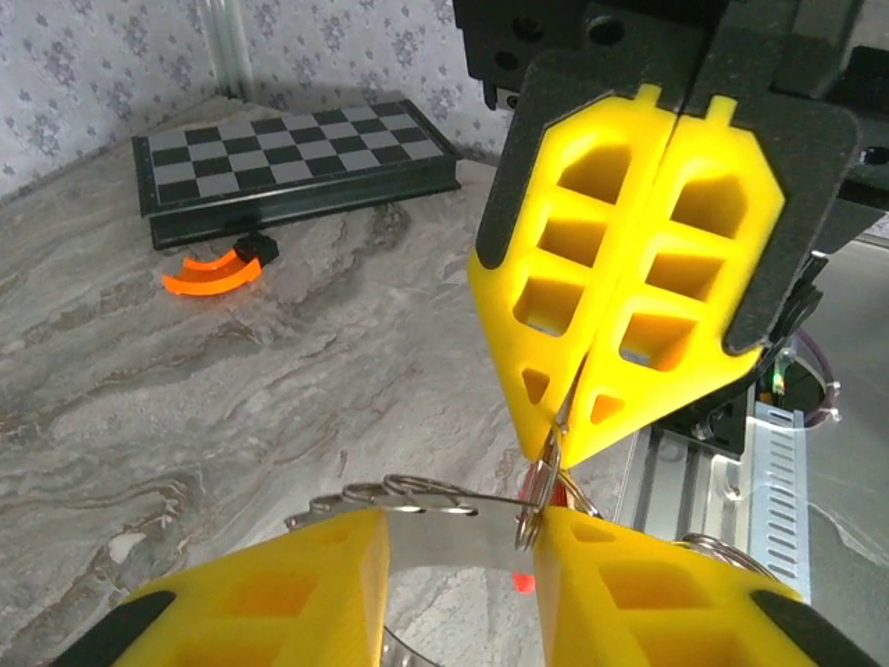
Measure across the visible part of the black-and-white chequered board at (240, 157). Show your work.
Real size ≈ 34.8 cm
Edge pixels: (139, 177), (427, 122)
Size in pixels = sqrt((427 - 139)^2 + (177 - 122)^2) = 293 px
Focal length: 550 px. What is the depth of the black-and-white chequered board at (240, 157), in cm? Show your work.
Distance from the camera = focal length * real size / size in pixels = 550 * 34.8 / 293 = 65.3 cm
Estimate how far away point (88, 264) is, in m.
0.542
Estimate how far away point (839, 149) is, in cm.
8.0
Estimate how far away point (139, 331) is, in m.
0.482
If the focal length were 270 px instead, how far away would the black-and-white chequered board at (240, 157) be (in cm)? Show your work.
Distance from the camera = focal length * real size / size in pixels = 270 * 34.8 / 293 = 32.1 cm
